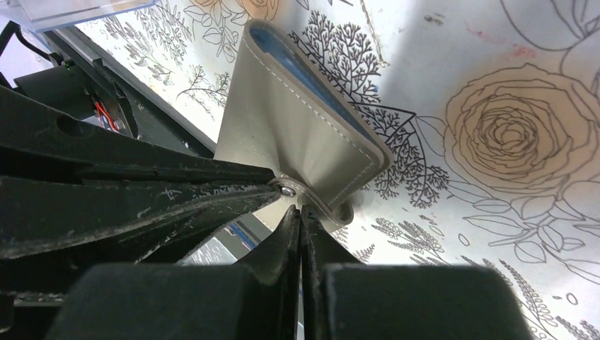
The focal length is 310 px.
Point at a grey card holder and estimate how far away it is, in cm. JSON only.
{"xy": [294, 131], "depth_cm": 11.9}
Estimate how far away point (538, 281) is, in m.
0.10
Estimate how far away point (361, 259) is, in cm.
17.0
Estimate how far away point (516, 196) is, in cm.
9.3
